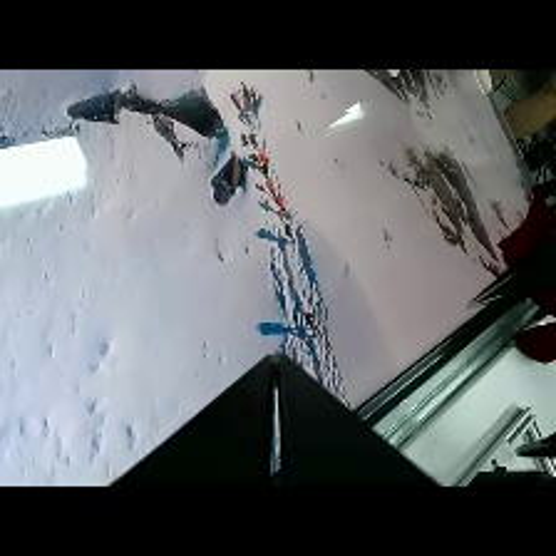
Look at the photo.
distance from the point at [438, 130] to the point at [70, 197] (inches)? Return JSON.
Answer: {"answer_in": 23.2}
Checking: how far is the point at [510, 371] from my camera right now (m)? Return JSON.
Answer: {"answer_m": 0.826}
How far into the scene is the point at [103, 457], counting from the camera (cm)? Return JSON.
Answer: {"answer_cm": 44.9}
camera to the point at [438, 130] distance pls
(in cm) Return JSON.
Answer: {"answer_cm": 87.6}
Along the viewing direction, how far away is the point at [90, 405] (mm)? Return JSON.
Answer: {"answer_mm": 457}
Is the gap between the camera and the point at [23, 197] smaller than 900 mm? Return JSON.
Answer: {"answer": true}
